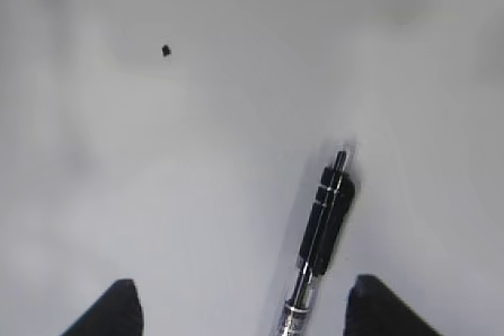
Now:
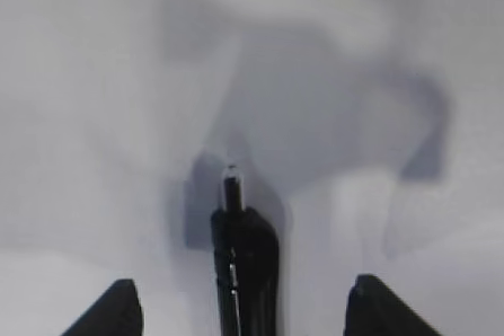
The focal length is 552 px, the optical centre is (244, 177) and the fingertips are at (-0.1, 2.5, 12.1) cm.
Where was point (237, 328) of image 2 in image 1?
[315, 230]
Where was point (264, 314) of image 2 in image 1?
[330, 231]
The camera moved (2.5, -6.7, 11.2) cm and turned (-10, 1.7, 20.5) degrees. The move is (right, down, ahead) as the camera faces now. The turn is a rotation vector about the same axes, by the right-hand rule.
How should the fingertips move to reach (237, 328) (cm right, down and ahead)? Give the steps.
In image 1: (315, 230)
Lens distortion: small
With the camera's turn undone = (315, 230) rotated by (10, -1.7, -20.5) degrees = (296, 110)
Shift in y = 110 - 328 = -218 px
Pixels from centre = 110 - 177 = -67 px
Depth = (focal length * move down - pixels from centre * move ahead) / shift = (552 * (-6.7) - (-67) * 11.2) / (-218) = (-3698.4 - (-750.4)) / (-218) = -2948 / (-218) = 13.5 cm
Right of the camera = (x - centre x) * depth / focal length = (237 - 244) * 13.5 / 552 = -0.2 cm
Down from the camera = (y - centre y) * depth / focal length = (328 - 177) * 13.5 / 552 = 3.7 cm
Offset = (right, down, depth) - fingertips = (-0.2, 3.7, 13.5) - (-0.1, 2.5, 12.1) = (-0.1, 1.2, 1.4) cm
Is that point where the fingertips would close? maybe
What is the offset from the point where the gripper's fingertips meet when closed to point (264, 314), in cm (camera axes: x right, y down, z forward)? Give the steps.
In image 1: (330, 231)
Lens distortion: small
With the camera's turn undone = (330, 231) rotated by (10, -1.7, -20.5) degrees = (310, 106)
Shift in y = 106 - 314 = -208 px
Pixels from centre = 106 - 177 = -71 px
Depth = (focal length * move down - pixels from centre * move ahead) / shift = (552 * (-6.7) - (-71) * 11.2) / (-208) = (-3698.4 - (-795.2)) / (-208) = -2903.2 / (-208) = 14.0 cm
Right of the camera = (x - centre x) * depth / focal length = (264 - 244) * 14.0 / 552 = 0.5 cm
Down from the camera = (y - centre y) * depth / focal length = (314 - 177) * 14.0 / 552 = 3.5 cm
Offset = (right, down, depth) - fingertips = (0.5, 3.5, 14.0) - (-0.1, 2.5, 12.1) = (0.6, 1.0, 1.9) cm
Is that point where the fingertips would close? maybe
